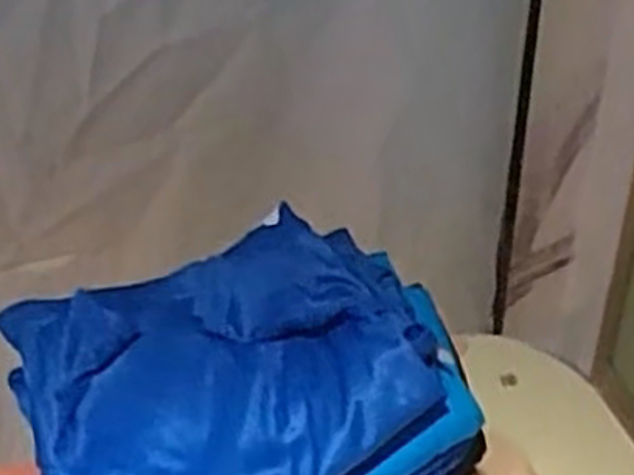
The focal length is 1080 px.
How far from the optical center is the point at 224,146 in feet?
3.825

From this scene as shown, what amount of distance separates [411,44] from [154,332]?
47.8 cm

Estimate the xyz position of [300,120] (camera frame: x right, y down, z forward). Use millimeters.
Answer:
(-17, -127, 1176)

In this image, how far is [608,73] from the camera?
4.262 feet

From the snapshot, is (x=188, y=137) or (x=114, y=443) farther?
(x=188, y=137)

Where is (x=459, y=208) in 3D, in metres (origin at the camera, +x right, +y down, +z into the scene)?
(0.172, -0.035, 1.302)

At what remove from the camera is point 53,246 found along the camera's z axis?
45.98 inches

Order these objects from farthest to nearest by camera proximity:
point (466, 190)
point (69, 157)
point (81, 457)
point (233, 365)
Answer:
point (466, 190)
point (69, 157)
point (233, 365)
point (81, 457)

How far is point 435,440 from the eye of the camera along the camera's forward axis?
0.785 metres

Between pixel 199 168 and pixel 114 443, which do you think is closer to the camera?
pixel 114 443

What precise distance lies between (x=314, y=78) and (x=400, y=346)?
45.9cm

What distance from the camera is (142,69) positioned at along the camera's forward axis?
1.050 meters

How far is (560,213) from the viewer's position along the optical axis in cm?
145.2

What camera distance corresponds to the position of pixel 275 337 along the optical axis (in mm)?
807

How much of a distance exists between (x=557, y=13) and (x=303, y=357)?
2.107 ft

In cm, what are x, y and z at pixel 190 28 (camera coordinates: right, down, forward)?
(-11.8, -19.6, 103.4)

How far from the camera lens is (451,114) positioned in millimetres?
1221

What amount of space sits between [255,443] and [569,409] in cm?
44.0

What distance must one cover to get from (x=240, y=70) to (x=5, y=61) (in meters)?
0.219

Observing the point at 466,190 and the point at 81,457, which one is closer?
the point at 81,457

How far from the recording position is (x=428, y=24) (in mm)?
1117

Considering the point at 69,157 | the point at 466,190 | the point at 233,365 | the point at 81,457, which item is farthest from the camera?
the point at 466,190
